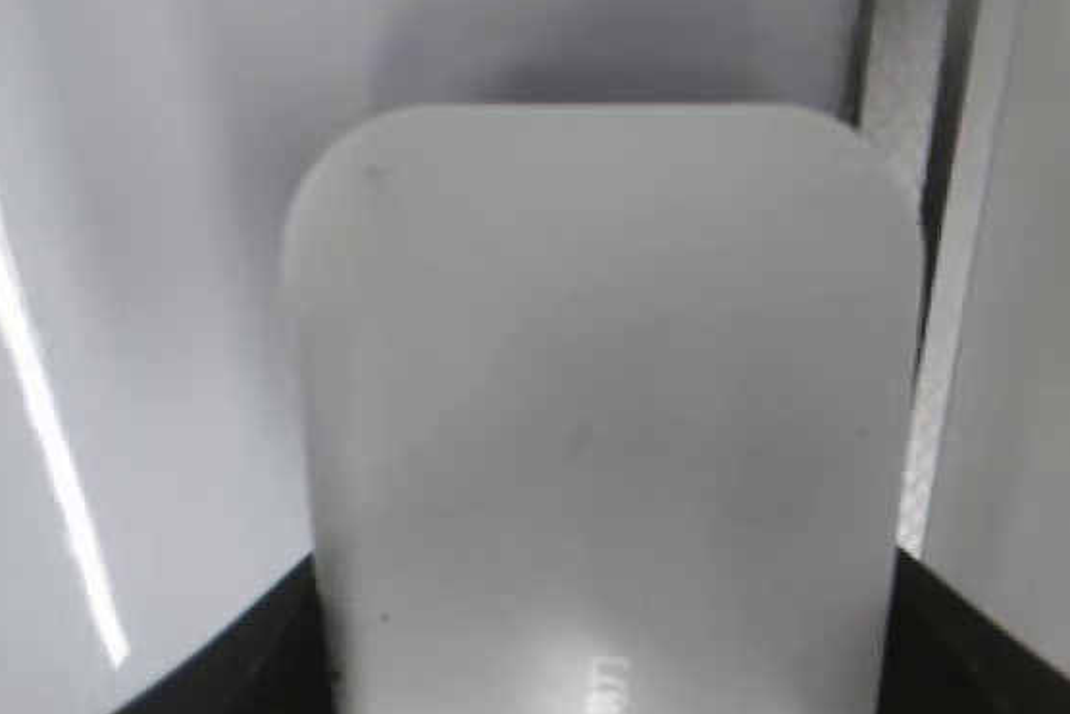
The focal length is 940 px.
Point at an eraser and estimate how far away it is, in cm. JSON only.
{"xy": [599, 422], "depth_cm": 9.4}
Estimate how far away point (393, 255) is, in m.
0.088
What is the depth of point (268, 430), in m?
0.150
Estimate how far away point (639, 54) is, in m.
0.125
